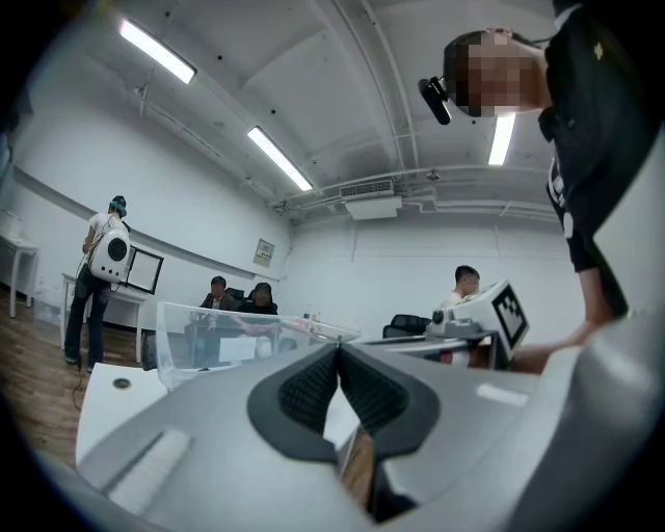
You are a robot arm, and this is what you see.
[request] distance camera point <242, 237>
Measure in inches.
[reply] ~112.4 in
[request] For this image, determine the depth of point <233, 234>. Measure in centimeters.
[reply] ~268.4 cm
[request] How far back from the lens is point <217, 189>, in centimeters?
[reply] ~231.4 cm
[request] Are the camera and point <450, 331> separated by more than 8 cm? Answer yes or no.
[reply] yes
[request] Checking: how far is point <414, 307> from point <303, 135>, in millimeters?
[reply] ~3284 mm
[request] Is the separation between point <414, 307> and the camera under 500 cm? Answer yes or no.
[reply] yes
